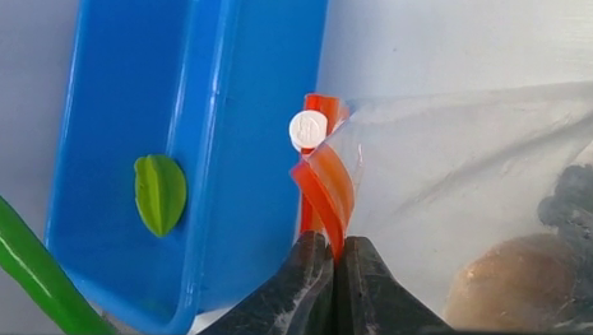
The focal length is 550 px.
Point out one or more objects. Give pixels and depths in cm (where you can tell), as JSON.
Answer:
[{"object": "small white round sticker", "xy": [310, 130]}, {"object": "zipper", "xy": [323, 195], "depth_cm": 13.9}]

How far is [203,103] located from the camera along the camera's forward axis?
2.161 feet

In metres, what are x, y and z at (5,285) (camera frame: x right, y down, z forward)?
(-0.347, 0.143, 0.688)

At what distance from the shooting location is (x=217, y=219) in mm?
430

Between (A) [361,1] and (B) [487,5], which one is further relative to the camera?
(A) [361,1]

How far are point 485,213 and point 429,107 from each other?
0.093 meters

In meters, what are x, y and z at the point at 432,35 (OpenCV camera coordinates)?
(0.108, -0.104, 0.426)

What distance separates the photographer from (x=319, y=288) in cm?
10.5

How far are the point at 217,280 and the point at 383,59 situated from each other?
226 mm

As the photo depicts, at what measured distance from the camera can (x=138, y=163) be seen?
0.656m

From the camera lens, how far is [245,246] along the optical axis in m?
0.458

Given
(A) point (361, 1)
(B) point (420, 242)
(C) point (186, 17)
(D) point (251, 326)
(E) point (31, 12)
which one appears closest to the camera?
(D) point (251, 326)

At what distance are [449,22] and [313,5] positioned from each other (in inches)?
5.27

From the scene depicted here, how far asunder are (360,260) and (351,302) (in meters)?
0.028

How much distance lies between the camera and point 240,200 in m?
0.445

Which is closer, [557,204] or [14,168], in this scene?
[557,204]

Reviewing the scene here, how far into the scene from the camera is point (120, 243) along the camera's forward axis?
2.130ft

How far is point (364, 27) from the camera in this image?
1.578 feet
